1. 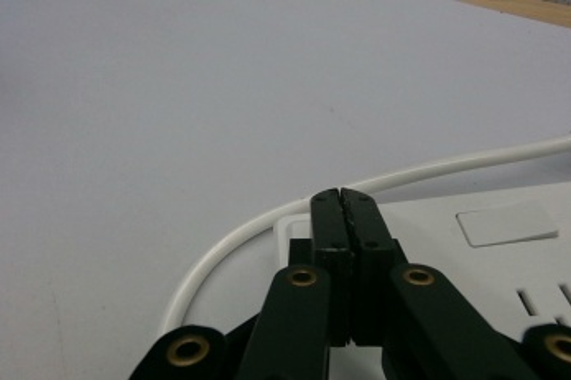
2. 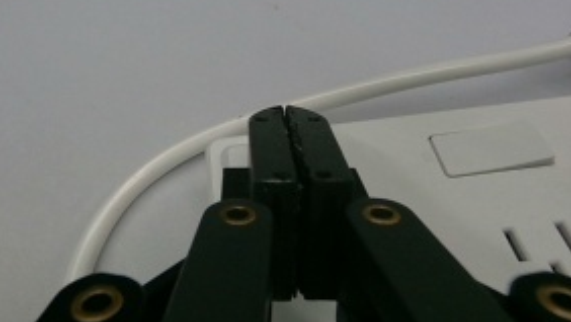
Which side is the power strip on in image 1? right
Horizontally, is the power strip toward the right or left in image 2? right
